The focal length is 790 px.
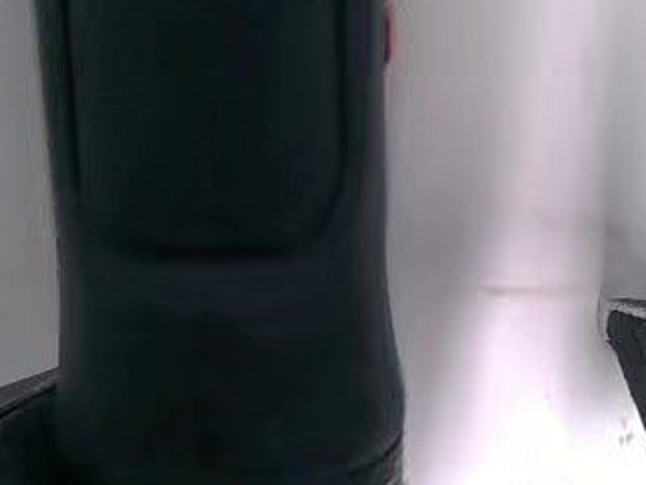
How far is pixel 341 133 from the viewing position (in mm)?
69

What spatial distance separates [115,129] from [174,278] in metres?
0.01

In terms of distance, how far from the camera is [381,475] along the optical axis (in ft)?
0.26

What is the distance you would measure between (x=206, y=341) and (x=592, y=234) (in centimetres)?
5.8

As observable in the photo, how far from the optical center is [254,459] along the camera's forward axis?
0.235 ft

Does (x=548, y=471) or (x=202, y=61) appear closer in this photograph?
(x=202, y=61)

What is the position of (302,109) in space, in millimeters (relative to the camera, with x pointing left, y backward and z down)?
(2, -67, -11)

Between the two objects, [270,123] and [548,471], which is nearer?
[270,123]

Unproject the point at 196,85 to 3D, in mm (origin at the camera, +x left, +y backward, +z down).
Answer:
(10, -64, -13)

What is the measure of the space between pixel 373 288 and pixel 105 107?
3.0 centimetres

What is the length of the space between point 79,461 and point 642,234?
7.6 centimetres

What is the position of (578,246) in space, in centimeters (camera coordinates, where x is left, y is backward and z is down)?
(-3.3, -10.5, 0.1)

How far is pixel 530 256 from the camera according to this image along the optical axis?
0.10 m

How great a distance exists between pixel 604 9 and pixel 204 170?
5.9 centimetres

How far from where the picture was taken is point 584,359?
10.8 cm

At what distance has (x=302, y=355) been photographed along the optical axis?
71 mm

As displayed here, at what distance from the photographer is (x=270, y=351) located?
7.0 centimetres

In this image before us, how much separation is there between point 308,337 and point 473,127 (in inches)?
1.68

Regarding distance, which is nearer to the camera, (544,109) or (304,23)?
(304,23)

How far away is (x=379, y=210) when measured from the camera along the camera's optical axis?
0.08m

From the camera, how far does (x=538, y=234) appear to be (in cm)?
10.4
